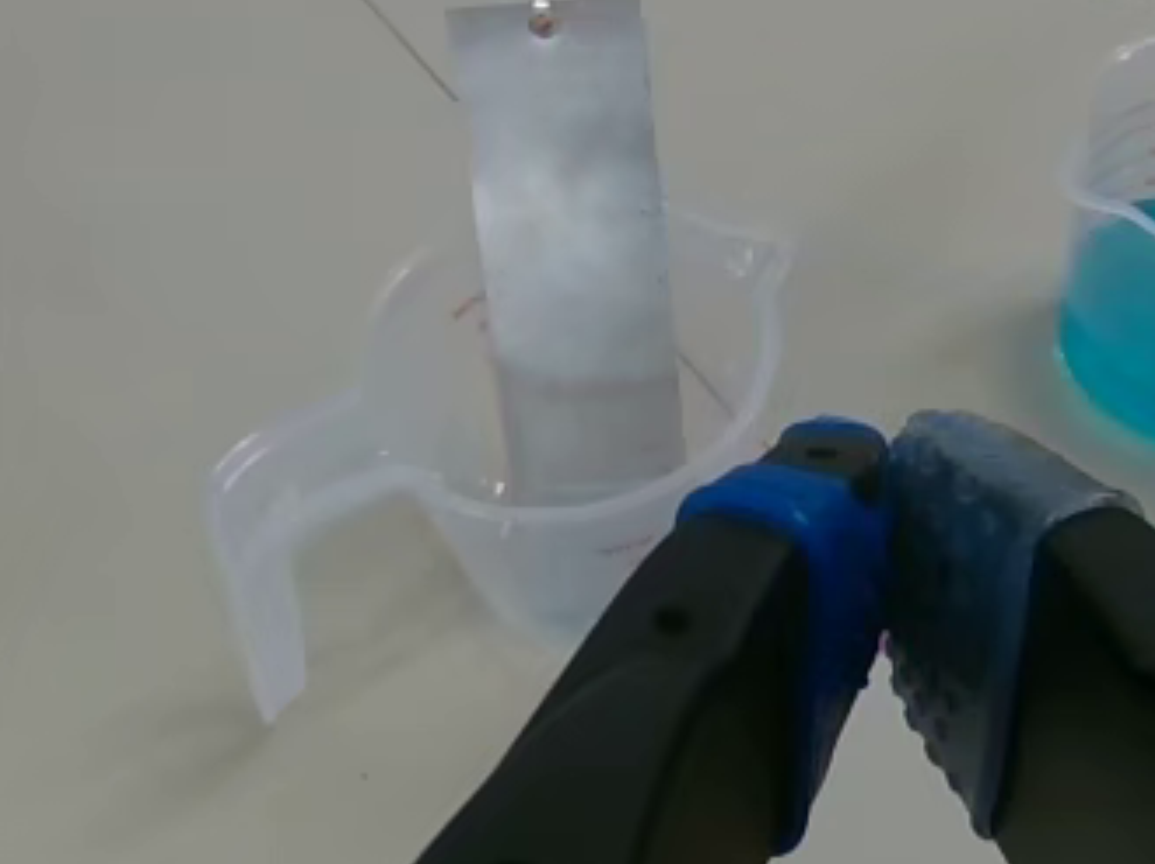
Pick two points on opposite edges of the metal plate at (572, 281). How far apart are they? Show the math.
Physical size ≈ 4.4 cm
Opposite edges: (477, 240), (665, 216)
Apparent size = √((665 - 477)² + (240 - 216)²) = 190 px
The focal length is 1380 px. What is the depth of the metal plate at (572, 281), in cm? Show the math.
Depth = focal length × physical size / apparent size = 1380 × 4.4 / 190 = 32.0 cm
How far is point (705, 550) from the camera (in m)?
0.10
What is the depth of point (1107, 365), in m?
0.38
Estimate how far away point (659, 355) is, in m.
0.34
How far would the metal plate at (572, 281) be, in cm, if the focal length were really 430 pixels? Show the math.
Depth = focal length × physical size / apparent size = 430 × 4.4 / 190 = 10.0 cm
